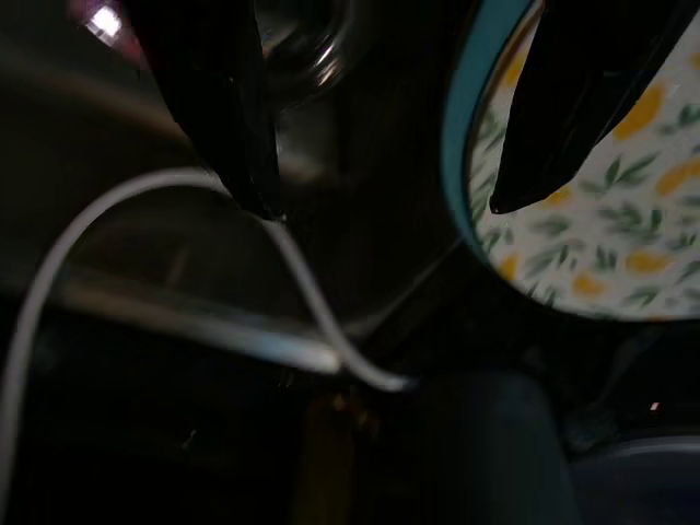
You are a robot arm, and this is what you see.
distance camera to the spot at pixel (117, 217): 36 centimetres
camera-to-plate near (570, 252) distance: 19 centimetres
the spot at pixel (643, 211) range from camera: 17 centimetres
